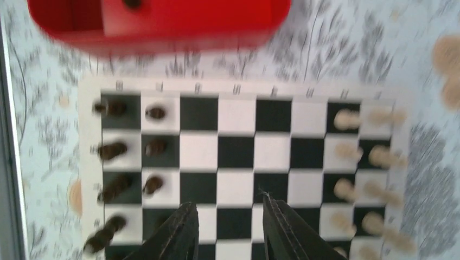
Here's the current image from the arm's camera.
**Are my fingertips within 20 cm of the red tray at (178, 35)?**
Yes.

